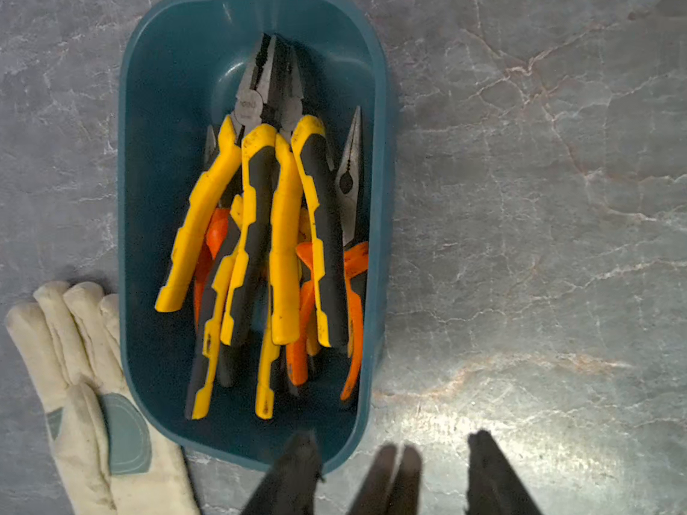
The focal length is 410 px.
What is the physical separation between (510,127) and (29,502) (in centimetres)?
54.4

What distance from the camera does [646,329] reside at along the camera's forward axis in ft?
0.69

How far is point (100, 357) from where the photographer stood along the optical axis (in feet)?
1.18

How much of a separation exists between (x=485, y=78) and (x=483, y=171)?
0.05 metres

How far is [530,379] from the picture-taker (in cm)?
24.0

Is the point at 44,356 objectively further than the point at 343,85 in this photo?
Yes

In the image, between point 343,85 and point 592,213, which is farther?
point 343,85

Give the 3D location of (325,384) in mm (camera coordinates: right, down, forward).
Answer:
(-10, 79, 283)

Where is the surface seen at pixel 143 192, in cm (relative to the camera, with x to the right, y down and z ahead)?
(-12.2, -3.9, 26.5)

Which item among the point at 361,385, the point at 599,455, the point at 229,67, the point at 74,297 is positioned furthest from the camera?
the point at 74,297

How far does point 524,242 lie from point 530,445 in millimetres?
117

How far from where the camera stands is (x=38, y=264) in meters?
0.40

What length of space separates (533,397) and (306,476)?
0.20 m

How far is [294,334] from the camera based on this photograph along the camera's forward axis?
0.24 meters

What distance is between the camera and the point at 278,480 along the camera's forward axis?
8.1cm

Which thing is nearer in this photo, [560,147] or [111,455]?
[560,147]

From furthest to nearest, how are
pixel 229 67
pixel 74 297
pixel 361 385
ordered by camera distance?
pixel 74 297 → pixel 229 67 → pixel 361 385

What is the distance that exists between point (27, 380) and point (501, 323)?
0.44 meters

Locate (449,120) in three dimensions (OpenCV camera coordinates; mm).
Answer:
(65, -78, 237)

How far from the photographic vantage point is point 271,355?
258 millimetres

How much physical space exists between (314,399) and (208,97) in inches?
8.18

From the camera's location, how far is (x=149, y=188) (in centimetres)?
26.8

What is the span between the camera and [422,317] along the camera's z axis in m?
0.26
